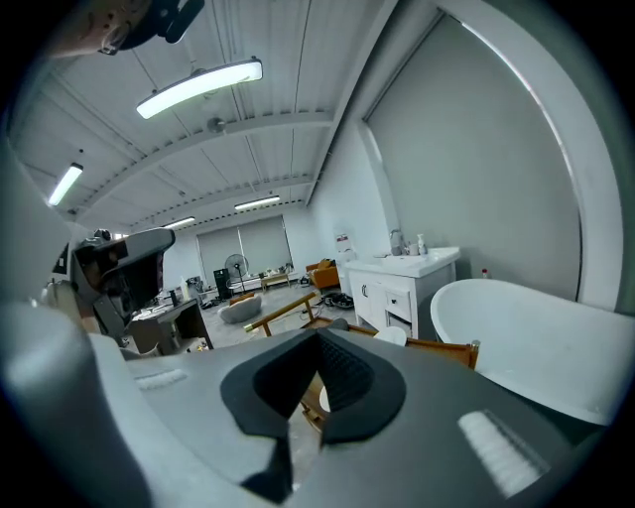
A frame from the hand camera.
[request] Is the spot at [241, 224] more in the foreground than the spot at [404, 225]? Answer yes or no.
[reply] No
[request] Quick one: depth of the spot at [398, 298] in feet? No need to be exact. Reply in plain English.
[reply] 3 ft or so.
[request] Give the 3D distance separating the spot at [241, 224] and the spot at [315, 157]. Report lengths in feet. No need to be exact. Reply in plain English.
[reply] I'd say 12 ft.
